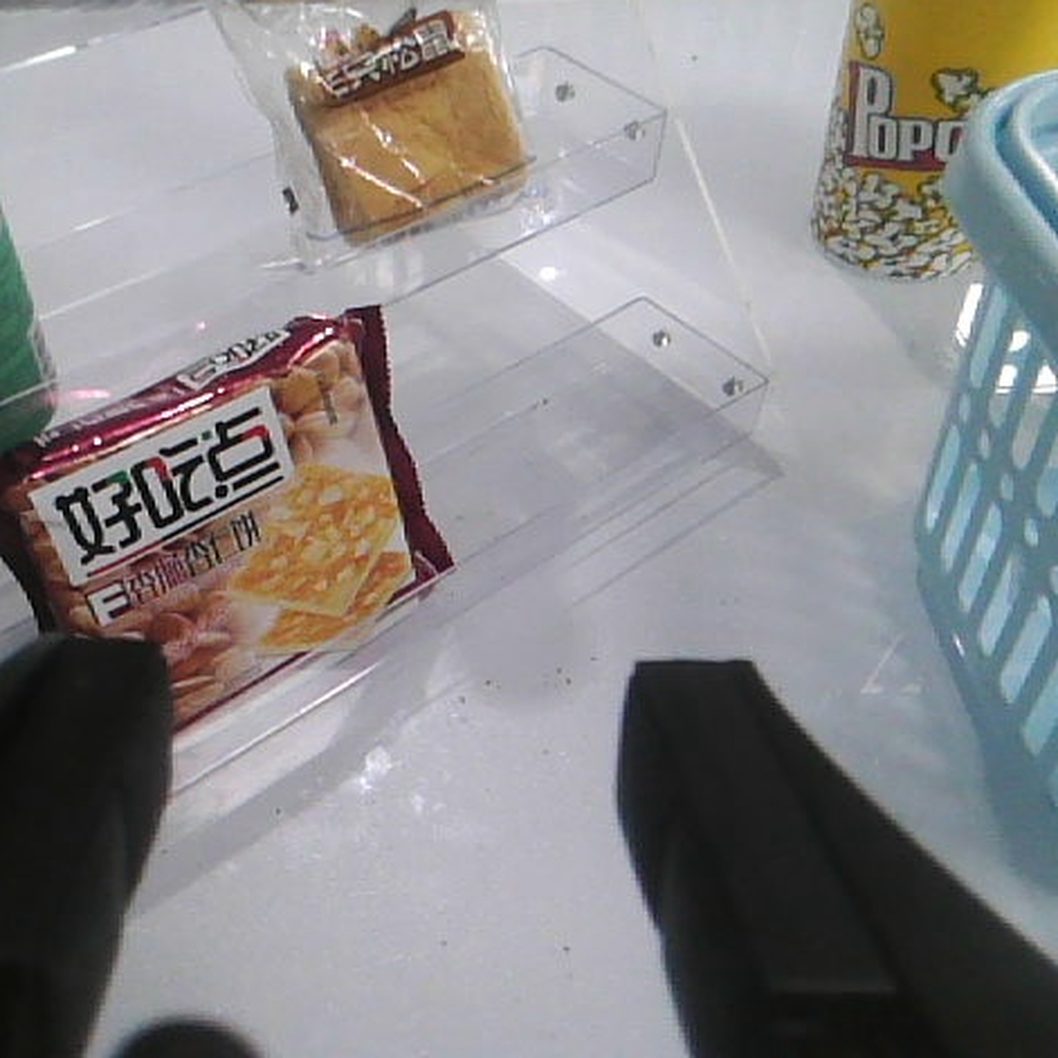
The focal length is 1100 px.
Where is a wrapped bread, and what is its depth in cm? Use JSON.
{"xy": [398, 120], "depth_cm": 40.7}
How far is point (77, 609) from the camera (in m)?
0.341
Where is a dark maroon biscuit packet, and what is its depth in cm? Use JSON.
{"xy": [221, 520], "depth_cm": 35.6}
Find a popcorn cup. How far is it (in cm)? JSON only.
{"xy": [917, 115], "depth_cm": 51.2}
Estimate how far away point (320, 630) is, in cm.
39.7
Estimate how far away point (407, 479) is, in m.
0.403
